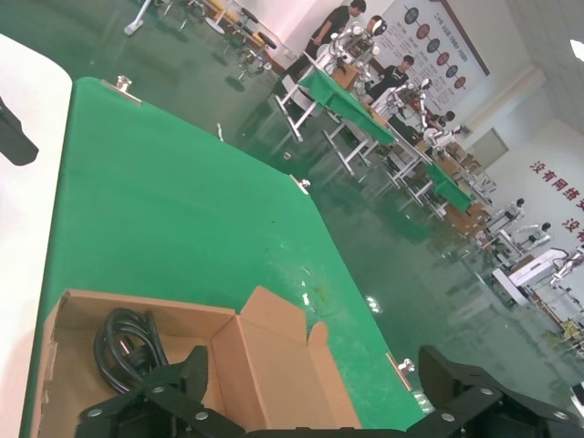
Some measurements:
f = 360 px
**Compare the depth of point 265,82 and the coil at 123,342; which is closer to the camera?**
the coil at 123,342

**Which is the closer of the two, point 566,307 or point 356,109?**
point 356,109

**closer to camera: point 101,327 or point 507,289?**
point 101,327

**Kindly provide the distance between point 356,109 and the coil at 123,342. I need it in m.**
3.51 meters

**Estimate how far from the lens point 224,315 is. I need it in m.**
0.39 meters

